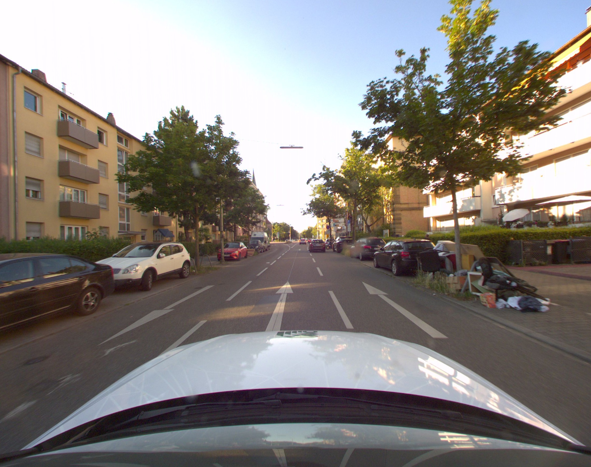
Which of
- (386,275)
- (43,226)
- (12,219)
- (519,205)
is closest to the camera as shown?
(386,275)

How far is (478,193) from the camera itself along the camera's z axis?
21592mm

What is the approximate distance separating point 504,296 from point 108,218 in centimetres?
2652

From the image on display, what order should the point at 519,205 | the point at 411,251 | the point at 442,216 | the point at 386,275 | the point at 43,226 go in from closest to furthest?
the point at 411,251, the point at 386,275, the point at 43,226, the point at 519,205, the point at 442,216

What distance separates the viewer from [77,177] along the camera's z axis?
17.8 metres

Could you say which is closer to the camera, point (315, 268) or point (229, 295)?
point (229, 295)

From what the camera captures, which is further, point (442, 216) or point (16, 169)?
point (442, 216)

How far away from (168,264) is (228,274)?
9.73 feet

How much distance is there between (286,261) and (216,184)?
7651mm

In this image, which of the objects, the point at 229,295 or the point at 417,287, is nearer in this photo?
the point at 229,295

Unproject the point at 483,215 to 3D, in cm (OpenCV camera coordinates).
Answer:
(1606, -149, 2142)

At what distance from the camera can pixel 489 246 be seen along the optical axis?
11572 millimetres

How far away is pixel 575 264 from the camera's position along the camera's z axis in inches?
416

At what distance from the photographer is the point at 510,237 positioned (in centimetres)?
1153

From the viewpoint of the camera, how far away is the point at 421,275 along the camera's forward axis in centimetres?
839

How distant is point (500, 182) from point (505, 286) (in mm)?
20085

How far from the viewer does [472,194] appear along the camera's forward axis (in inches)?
933

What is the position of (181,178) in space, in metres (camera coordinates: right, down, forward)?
(-4.76, -2.25, 10.47)

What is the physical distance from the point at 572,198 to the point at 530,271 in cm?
747

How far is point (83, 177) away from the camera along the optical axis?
59.7ft

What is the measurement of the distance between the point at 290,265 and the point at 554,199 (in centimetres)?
1728

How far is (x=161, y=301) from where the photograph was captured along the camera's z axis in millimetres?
6942

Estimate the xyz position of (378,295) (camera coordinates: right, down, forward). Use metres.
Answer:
(2.20, 1.64, 6.65)
